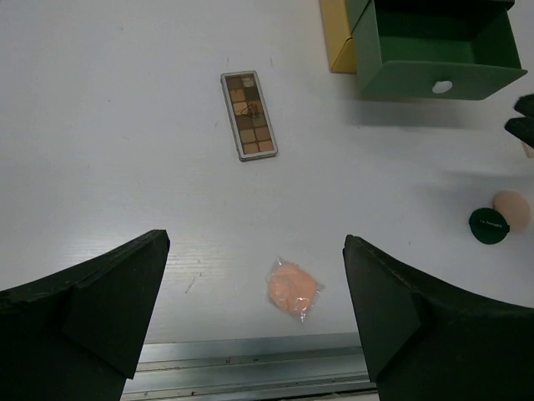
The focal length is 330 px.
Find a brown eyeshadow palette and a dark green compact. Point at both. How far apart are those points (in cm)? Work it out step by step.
Brown eyeshadow palette: at (247, 127), depth ≈ 44.2 cm
Dark green compact: at (488, 225), depth ≈ 46.0 cm
Gap in the image plane ≈ 36.6 cm
Depth gap = 46.0 - 44.2 = 1.8 cm
Total distance = √(gap in the image plane² + depth gap²) = √(36.6² + 1.8²) = 36.6 cm
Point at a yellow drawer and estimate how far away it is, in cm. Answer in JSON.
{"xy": [336, 38], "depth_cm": 46.1}
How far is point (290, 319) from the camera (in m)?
0.391
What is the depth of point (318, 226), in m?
0.428
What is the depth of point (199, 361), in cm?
36.4
